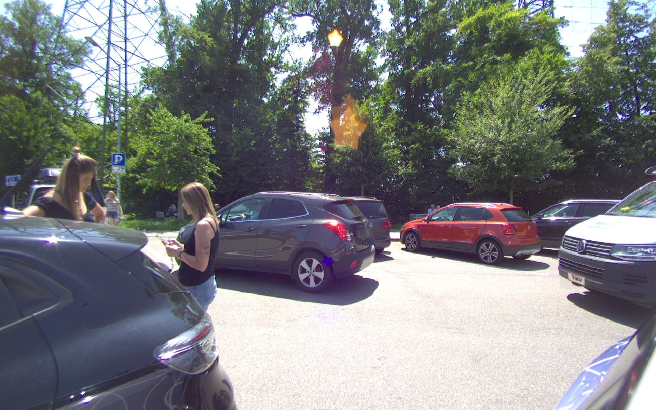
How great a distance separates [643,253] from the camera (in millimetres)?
4226

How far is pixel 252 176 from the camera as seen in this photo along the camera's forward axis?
26964mm

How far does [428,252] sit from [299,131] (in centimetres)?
1874

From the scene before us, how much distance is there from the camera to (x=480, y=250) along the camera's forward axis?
8470 mm

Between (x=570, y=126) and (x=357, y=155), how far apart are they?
14.4 meters

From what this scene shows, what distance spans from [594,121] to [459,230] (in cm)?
1858

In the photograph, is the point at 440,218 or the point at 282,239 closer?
the point at 282,239

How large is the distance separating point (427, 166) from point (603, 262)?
67.1ft

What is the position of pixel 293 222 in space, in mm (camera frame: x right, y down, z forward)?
(-519, 356, 5791)

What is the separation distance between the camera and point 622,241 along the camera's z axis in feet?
14.6

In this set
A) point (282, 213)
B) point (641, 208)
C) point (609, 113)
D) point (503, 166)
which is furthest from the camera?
point (609, 113)

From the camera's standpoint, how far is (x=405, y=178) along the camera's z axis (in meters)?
26.2

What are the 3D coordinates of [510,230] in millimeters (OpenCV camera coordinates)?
(4433, 660, 8032)

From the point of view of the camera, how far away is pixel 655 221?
4363 mm

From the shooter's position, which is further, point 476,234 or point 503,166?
point 503,166

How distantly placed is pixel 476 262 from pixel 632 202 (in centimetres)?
338

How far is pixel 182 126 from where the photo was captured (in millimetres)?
17661

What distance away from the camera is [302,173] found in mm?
27434

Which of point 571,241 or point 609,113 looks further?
point 609,113

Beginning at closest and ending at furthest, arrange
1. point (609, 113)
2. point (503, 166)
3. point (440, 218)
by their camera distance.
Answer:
point (440, 218), point (503, 166), point (609, 113)

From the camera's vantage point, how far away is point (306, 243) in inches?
221

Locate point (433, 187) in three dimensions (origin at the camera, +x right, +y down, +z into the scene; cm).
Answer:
(810, -96, 2498)

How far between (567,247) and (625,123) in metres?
20.9
